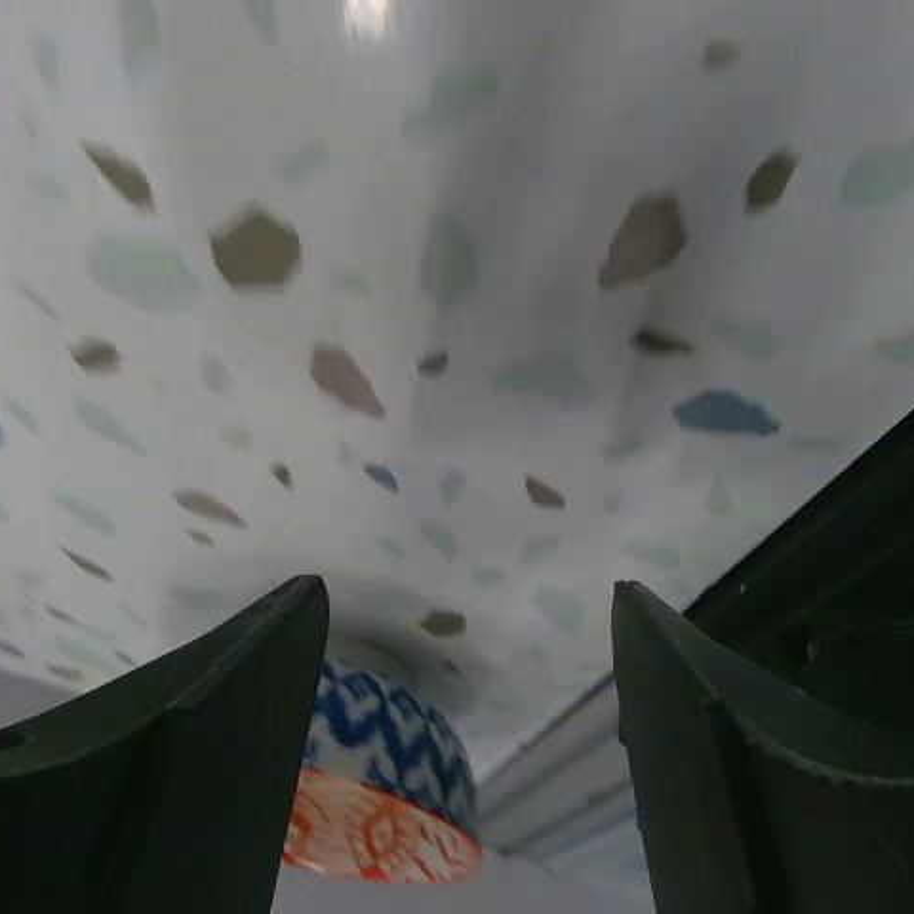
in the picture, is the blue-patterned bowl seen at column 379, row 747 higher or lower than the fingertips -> lower
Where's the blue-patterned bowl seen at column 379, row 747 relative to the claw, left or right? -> left
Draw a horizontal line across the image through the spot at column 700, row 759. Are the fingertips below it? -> no
